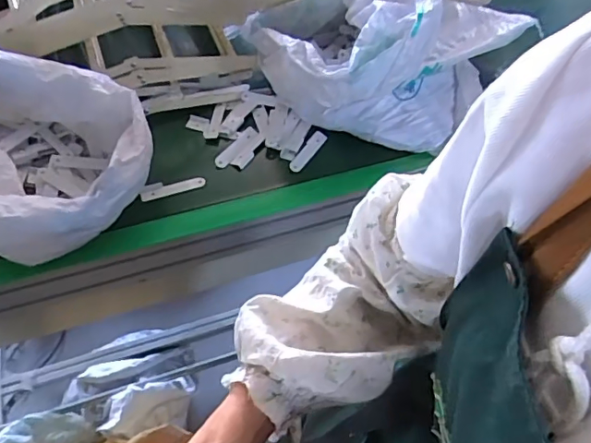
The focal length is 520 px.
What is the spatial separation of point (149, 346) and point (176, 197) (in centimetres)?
73.7

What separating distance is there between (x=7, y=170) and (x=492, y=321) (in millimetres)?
646

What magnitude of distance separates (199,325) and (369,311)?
41.71 inches

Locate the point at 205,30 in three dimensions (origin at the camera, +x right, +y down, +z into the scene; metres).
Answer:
(-0.172, -0.364, 0.980)

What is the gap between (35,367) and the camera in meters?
1.348

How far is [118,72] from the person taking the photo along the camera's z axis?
0.854 m

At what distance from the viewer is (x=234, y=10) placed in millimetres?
932

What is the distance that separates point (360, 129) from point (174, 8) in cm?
38.4

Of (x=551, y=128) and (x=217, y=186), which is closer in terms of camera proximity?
(x=551, y=128)

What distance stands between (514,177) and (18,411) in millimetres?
1397

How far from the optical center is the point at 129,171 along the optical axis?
0.689 meters

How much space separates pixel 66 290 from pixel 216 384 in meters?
0.678

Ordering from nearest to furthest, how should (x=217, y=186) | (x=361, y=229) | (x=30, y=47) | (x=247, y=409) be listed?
(x=247, y=409), (x=361, y=229), (x=217, y=186), (x=30, y=47)

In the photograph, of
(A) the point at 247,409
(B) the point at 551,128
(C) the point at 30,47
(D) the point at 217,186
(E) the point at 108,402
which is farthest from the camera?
(E) the point at 108,402

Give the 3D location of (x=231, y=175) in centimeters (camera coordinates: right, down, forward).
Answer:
(-10.1, -7.2, 81.0)

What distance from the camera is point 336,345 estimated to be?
39.2 centimetres

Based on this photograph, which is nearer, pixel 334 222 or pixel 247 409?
pixel 247 409

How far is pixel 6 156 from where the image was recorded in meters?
0.699

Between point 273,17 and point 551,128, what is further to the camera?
point 273,17

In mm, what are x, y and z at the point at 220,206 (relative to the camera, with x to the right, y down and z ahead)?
(-112, -23, 763)

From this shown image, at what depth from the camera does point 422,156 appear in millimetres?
840

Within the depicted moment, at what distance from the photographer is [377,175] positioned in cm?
80.8

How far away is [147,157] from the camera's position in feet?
2.380
